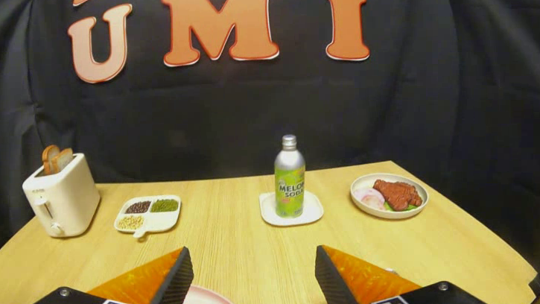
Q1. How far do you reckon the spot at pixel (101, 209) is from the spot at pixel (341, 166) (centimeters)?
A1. The spot at pixel (341, 166) lies at a distance from the spot at pixel (101, 209) of about 78.6 centimeters.

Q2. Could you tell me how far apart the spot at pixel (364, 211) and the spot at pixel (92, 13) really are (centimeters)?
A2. The distance from the spot at pixel (364, 211) to the spot at pixel (92, 13) is 113.3 centimeters.

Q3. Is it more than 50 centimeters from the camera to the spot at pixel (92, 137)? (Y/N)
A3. Y.

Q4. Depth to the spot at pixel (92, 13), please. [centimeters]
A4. The camera is separated from the spot at pixel (92, 13) by 57.0 centimeters.

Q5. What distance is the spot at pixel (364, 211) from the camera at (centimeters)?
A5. From the viewpoint of this photo, the spot at pixel (364, 211) is 50.8 centimeters away.

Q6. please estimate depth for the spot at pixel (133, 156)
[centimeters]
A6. The camera's distance to the spot at pixel (133, 156) comes out to 79.6 centimeters.

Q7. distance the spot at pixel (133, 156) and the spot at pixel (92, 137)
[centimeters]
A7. Measured in 3D, the distance from the spot at pixel (133, 156) to the spot at pixel (92, 137) is 20.5 centimeters.

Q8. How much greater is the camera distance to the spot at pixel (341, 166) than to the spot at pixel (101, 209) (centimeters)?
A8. The depth of the spot at pixel (341, 166) exceeds that of the spot at pixel (101, 209) by 30.6 centimeters.

